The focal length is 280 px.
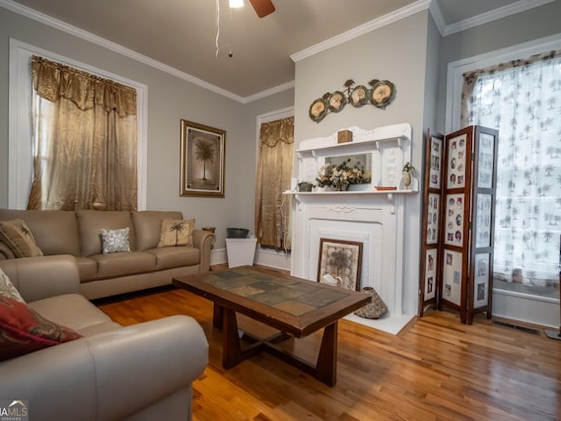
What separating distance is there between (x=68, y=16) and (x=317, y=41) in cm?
277

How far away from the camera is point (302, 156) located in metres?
3.60

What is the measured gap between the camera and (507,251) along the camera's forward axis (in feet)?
8.93

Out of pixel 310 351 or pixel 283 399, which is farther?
pixel 310 351

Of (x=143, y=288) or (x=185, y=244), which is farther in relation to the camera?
(x=185, y=244)

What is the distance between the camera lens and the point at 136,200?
149 inches

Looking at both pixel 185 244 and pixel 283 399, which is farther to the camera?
pixel 185 244

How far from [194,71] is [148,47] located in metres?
0.72

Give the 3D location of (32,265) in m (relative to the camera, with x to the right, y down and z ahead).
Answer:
(-1.58, 0.35, 1.76)

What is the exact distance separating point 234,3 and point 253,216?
340 centimetres

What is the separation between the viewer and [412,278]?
9.00 feet

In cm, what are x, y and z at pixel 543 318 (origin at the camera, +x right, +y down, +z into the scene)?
(242, 100, 254)

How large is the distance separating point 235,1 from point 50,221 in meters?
2.81

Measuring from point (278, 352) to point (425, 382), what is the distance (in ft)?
3.09

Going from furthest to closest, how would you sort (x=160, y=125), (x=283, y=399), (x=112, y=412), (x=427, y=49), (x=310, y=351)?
(x=160, y=125)
(x=427, y=49)
(x=310, y=351)
(x=283, y=399)
(x=112, y=412)

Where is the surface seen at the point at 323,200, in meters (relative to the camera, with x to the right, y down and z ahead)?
(0.52, -0.12, 3.35)

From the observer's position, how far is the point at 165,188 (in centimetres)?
410

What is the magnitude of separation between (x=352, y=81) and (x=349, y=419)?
3101 mm

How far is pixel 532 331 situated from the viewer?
95.7 inches

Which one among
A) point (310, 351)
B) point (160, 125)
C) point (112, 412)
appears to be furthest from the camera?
point (160, 125)

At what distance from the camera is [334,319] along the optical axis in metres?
1.53

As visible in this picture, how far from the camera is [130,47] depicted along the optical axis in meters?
3.59

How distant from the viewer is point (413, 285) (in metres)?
2.74
